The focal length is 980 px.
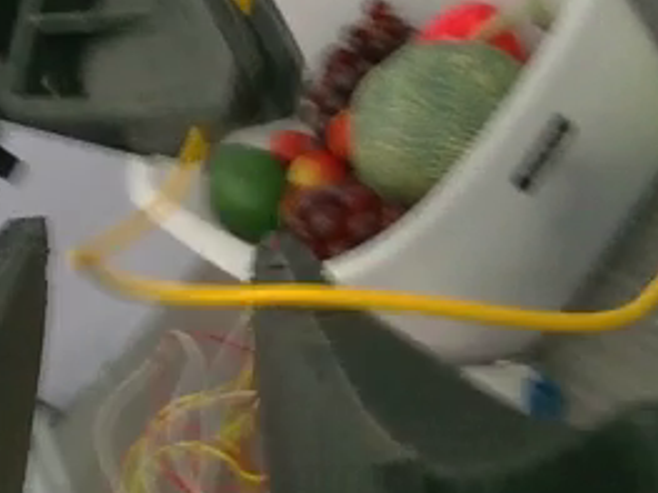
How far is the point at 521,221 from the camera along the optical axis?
0.532 metres

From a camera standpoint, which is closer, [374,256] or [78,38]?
[78,38]

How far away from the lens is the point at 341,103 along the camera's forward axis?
0.743 metres

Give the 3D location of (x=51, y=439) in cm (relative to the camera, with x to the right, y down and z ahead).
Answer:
(-25.2, 17.5, 88.6)

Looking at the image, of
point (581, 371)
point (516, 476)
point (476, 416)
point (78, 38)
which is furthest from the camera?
point (581, 371)

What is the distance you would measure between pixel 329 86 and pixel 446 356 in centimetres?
26.3

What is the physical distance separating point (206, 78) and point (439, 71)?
0.413 metres

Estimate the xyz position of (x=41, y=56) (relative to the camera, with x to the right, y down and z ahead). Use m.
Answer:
(-0.071, -0.047, 0.234)

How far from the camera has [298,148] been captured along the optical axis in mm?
748

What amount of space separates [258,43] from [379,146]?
415mm

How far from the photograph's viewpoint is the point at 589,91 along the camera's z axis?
528 millimetres

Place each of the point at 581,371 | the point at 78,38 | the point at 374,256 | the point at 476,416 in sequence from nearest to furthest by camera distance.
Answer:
the point at 476,416, the point at 78,38, the point at 374,256, the point at 581,371

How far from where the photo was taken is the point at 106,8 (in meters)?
0.234

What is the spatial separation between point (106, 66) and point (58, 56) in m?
0.018

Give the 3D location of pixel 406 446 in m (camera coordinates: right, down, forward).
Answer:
(0.005, 0.014, 0.072)

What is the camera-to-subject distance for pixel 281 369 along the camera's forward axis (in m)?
0.113

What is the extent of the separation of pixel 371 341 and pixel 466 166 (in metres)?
0.400

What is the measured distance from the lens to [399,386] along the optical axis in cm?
9.1

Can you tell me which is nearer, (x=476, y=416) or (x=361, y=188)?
(x=476, y=416)

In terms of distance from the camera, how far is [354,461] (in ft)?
0.246

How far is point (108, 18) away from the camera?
22.3cm

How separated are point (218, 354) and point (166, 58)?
597mm

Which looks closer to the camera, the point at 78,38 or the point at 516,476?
the point at 516,476
